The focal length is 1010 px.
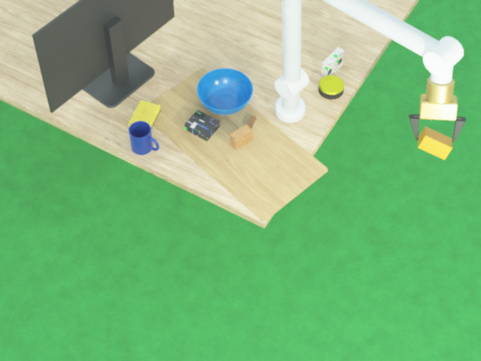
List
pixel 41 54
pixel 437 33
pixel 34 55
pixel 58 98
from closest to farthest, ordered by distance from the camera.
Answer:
pixel 41 54 < pixel 58 98 < pixel 34 55 < pixel 437 33

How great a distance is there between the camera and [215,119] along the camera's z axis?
3.245 meters

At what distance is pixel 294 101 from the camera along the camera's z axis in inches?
126.91

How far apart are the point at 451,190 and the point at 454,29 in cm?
90.9

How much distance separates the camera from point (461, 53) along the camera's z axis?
8.895ft

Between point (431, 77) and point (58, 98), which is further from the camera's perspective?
point (58, 98)

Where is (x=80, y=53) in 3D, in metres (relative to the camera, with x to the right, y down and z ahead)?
(-0.498, -0.395, 3.138)

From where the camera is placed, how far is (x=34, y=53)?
3.454 meters

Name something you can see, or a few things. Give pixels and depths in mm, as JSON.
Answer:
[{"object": "box", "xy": [241, 137], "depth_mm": 3176}, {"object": "sponge", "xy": [146, 113], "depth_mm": 3265}]

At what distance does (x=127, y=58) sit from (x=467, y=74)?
1.720m

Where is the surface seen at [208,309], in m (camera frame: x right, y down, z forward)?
(-0.119, 0.482, 3.761)

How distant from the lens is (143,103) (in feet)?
10.790

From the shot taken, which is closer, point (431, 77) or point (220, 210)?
point (431, 77)

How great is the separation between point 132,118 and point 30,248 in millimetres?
936

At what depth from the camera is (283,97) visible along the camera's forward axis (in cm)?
319.8

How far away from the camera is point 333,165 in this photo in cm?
415.4

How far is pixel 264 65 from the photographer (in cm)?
342.4

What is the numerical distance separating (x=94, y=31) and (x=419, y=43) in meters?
1.032
